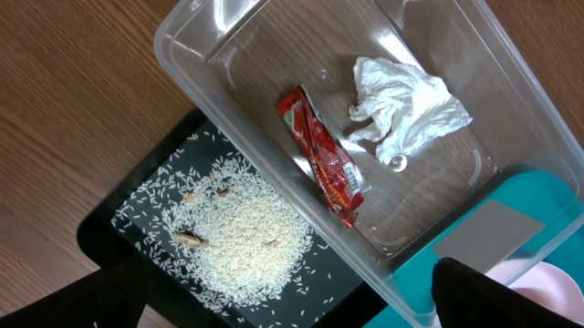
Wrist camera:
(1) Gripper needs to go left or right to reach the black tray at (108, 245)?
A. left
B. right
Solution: A. left
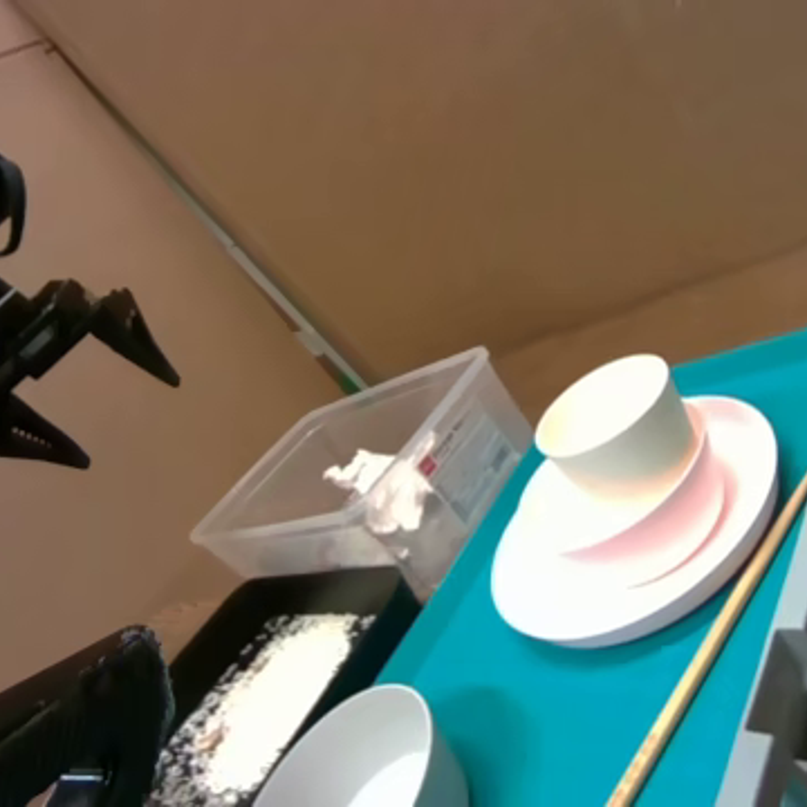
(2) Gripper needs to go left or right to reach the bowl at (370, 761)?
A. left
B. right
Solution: A. left
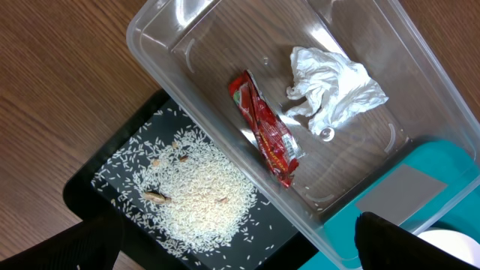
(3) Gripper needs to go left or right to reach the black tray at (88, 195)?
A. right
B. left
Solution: B. left
